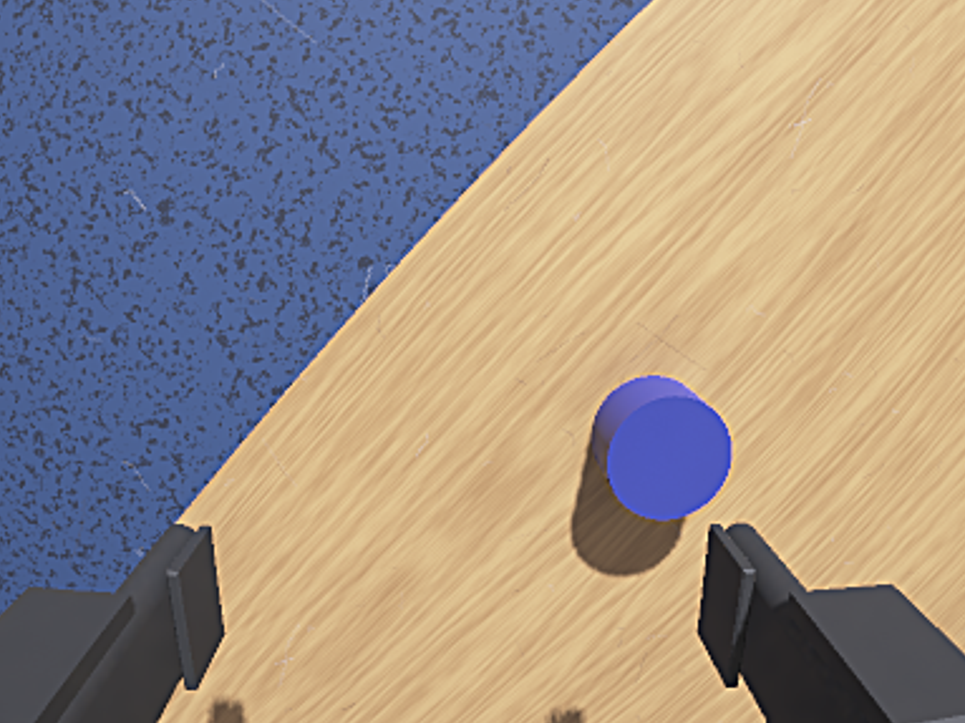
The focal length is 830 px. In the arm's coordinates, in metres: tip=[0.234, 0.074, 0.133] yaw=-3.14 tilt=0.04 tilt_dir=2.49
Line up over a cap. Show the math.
Cap: at (661, 447)
Where the gripper would land: (450, 457)
Error right in the image ≈ 0.051 m
Error up in the image ≈ 0.009 m
Image right, in the arm's axes = (cos(yaw), sin(yaw)) = (cos(-3.14), sin(-3.14)) = (-1.000, -0.002)
Image up, in the arm's axes = (-sin(yaw), cos(yaw)) = (0.002, -1.000)
Move = error right × image right + error up × image up = 0.051 × (-1.000, -0.002) + 0.009 × (0.002, -1.000) = (-0.051, -0.009) m
Goal = tip + move = (0.234, 0.074) + (-0.051, -0.009) = (0.183, 0.065) m
Distance to move = √((-0.051)² + (-0.009)²) = 0.052 m
Lined up before the move (within 0.02 m)? 0.052 ≥ 0.02, so no
